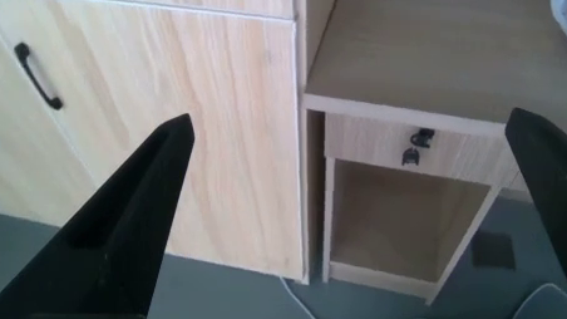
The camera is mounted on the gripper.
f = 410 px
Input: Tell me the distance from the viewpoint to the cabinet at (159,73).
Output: 59.8 cm
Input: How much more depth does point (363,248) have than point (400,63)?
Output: 46.1 cm
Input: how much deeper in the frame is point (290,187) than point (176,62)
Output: 17.0 cm
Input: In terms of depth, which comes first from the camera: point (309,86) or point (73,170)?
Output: Point (309,86)
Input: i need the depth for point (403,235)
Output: 106.5 cm
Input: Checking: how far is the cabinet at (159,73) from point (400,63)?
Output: 35.2 cm
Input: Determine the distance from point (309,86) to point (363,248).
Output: 61.0 cm
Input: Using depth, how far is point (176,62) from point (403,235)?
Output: 75.5 cm
